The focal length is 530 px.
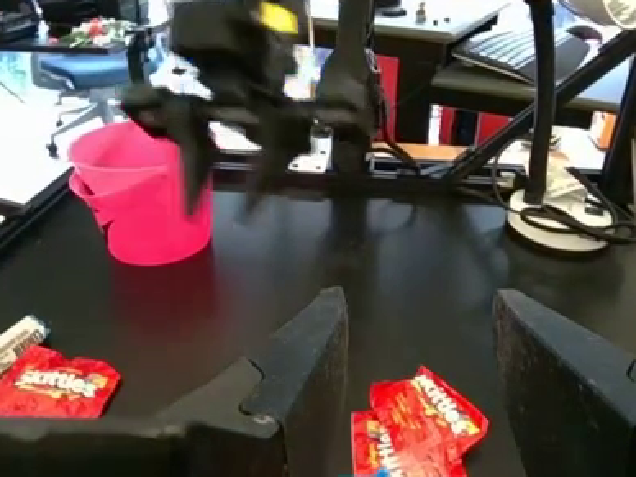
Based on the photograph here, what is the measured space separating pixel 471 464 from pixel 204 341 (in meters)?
0.239

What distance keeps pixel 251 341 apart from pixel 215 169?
0.338 m

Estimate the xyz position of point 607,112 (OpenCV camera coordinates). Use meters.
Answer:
(0.490, -0.214, 0.857)

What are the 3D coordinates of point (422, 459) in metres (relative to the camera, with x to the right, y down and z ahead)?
(0.070, 0.148, 0.353)

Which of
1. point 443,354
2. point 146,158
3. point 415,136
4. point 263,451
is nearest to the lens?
point 263,451

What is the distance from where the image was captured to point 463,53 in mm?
990

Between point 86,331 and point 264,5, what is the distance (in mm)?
317

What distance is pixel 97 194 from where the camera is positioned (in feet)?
1.696

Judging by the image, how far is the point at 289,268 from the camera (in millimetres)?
560

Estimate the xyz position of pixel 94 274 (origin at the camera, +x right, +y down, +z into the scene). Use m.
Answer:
(-0.224, 0.036, 0.551)

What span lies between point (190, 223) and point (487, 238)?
1.090 ft

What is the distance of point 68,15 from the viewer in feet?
6.589

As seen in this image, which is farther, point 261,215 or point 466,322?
point 261,215

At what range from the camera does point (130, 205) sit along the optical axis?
0.516 m

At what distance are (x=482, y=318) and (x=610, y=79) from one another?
2.124 feet

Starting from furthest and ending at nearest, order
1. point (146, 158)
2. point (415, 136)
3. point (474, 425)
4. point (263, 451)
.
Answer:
point (415, 136)
point (146, 158)
point (474, 425)
point (263, 451)

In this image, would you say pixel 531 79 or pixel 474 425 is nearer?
pixel 474 425

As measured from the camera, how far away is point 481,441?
37.3cm

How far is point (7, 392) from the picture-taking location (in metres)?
0.402

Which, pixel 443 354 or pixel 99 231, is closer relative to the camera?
pixel 443 354

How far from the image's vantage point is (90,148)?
1.865 feet

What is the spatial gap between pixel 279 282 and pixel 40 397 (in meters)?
0.225

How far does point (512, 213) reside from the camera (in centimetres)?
61.8
